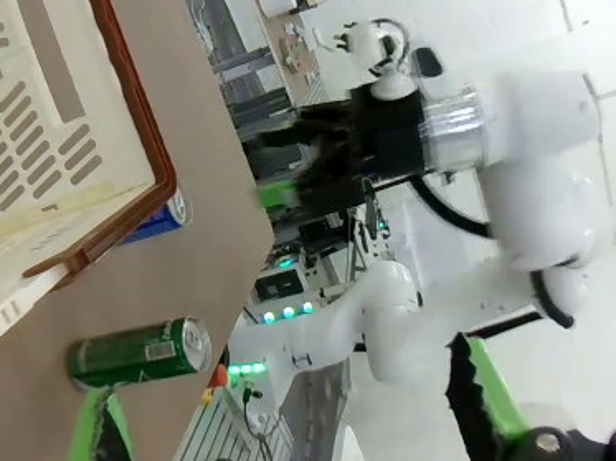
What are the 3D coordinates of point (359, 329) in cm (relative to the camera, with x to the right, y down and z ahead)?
(9.9, 18.8, 112.8)

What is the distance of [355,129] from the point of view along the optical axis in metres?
0.56

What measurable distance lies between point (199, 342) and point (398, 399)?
148.90 inches

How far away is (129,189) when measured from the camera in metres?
0.39

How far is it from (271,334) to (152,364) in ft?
2.18

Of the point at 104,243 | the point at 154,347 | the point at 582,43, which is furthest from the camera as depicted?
the point at 582,43

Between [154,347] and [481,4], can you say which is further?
[481,4]

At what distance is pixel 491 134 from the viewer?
1.825 ft

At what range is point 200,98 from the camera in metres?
1.05

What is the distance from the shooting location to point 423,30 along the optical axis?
409.1 centimetres

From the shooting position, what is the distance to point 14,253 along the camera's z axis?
0.34m

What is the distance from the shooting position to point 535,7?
3.83 metres

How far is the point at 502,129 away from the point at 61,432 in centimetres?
50.2

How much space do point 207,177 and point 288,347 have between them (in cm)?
36.8

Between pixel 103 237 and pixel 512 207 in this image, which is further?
pixel 512 207

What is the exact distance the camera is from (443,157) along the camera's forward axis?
0.57 meters

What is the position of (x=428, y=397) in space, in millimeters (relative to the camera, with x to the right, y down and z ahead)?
(839, 1141, 3954)

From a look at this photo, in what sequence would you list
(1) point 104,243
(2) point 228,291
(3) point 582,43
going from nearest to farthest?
(1) point 104,243 < (2) point 228,291 < (3) point 582,43

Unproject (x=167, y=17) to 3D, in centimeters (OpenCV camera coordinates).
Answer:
(-24.6, -38.0, 99.9)

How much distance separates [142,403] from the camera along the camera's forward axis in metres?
0.64

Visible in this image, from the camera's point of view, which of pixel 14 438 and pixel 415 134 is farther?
pixel 415 134

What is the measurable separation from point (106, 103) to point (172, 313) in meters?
0.43

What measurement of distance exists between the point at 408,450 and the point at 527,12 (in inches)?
120.50
